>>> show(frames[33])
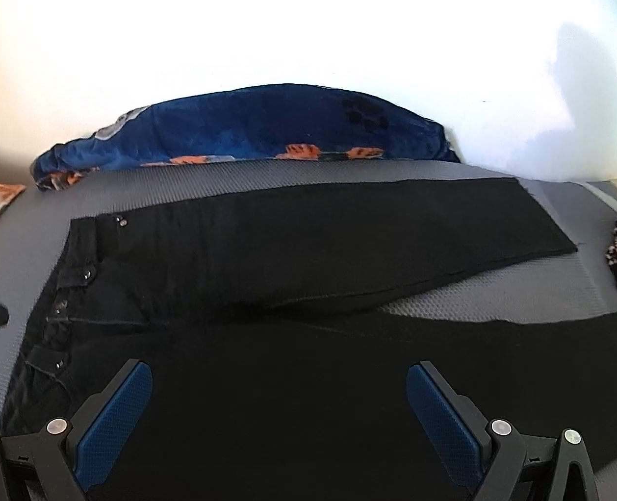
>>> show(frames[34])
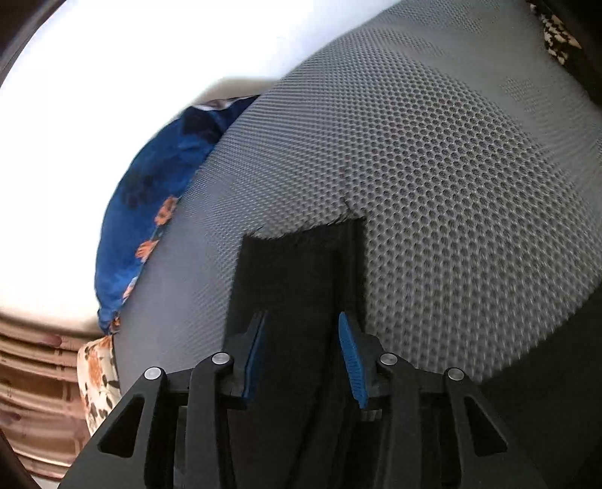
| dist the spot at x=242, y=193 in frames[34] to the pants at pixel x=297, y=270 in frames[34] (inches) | 4.3 |
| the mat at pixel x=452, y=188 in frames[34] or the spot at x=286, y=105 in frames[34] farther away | spot at x=286, y=105 in frames[34] |
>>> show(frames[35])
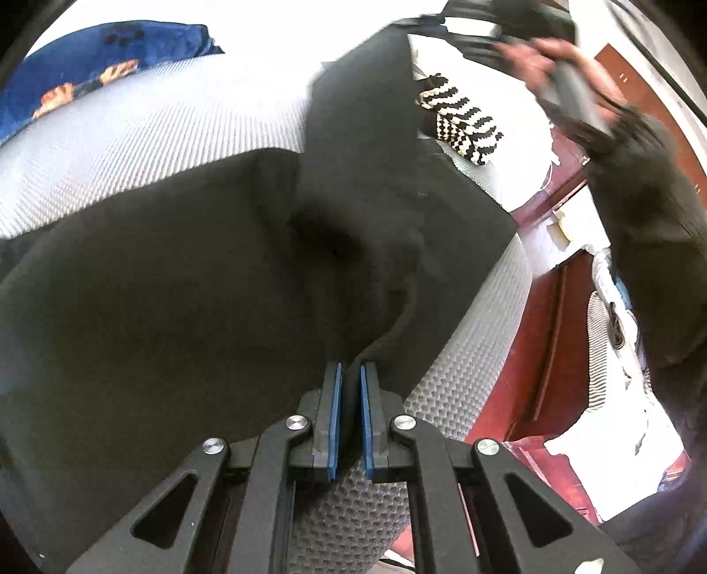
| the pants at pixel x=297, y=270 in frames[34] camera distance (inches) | 5.9 |
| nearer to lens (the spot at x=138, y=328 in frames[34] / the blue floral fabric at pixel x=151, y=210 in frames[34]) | blue floral fabric at pixel x=151, y=210 in frames[34] |
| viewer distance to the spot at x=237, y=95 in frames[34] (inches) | 10.5 |
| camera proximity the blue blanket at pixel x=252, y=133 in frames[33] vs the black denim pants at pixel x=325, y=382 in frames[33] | black denim pants |
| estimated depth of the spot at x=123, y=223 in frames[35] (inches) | 4.7 |
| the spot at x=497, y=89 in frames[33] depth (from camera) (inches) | 17.1 |
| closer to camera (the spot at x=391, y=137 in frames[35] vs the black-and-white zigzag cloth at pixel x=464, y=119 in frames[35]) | spot at x=391, y=137 in frames[35] |
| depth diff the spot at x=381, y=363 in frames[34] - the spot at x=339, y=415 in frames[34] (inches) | -1.3 |
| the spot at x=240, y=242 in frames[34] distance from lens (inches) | 7.8 |
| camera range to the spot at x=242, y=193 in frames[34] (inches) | 8.4 |
